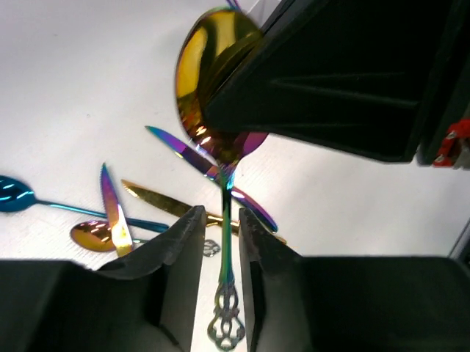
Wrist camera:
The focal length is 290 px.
which closer to fingertip, the gold knife @ (169, 204) or the blue spoon @ (17, 196) -> gold knife
